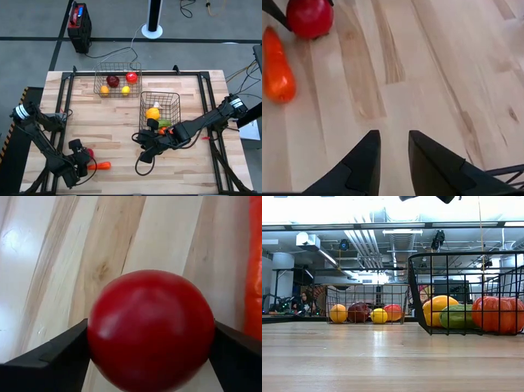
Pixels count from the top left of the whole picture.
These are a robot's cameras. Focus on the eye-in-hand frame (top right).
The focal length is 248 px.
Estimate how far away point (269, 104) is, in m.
0.335
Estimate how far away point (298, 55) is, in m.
0.372
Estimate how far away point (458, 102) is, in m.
0.346
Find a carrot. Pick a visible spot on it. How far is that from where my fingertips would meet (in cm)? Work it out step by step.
Where the fingertips would meet: pixel (400, 143), depth ≈ 10.9 cm
Carrot: pixel (275, 66), depth ≈ 32.1 cm
Forward = object depth - fingertip depth = 32.1 - 10.9 = 21.2 cm
Right of the fingertips ≈ -14.2 cm
Down from the fingertips ≈ -6.4 cm
Total distance = sqrt(forward^2 + right^2 + down^2) = sqrt(21.2^2 + (-14.2)^2 + (-6.4)^2) = 26.3 cm
